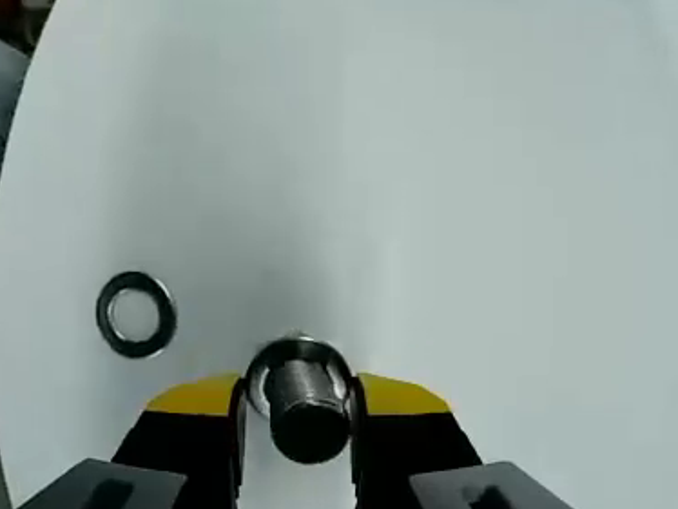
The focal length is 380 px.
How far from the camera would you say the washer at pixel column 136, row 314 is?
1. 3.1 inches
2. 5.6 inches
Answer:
2.
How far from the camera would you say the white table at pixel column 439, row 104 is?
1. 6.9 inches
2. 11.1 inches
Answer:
1.
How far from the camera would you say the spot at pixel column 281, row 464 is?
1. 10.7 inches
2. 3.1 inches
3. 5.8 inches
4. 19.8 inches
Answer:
3.
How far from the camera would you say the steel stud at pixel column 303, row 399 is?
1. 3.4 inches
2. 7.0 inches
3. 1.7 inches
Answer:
1.
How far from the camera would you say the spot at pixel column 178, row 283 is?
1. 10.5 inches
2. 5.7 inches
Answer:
2.
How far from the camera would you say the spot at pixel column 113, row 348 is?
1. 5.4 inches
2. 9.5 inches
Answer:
1.
